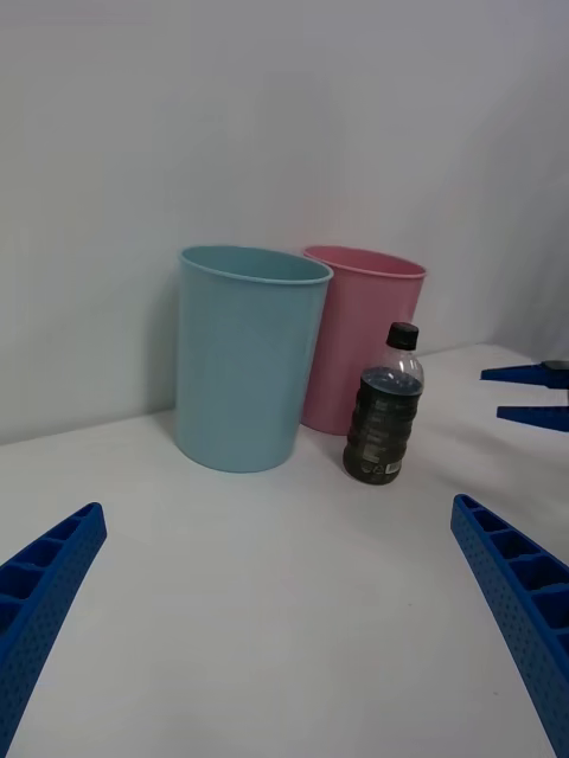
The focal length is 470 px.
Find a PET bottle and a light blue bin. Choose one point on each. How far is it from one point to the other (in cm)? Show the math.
PET bottle: at (381, 405), depth ≈ 47.7 cm
Light blue bin: at (248, 355), depth ≈ 44.2 cm
Gap in the image plane ≈ 14.2 cm
Depth gap = 47.7 - 44.2 = 3.5 cm
Total distance = √(gap in the image plane² + depth gap²) = √(14.2² + 3.5²) = 14.6 cm
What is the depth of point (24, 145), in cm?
41.0
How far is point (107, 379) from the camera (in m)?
0.534
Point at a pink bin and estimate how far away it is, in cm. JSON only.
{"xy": [356, 333], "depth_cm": 54.9}
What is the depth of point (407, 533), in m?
0.444
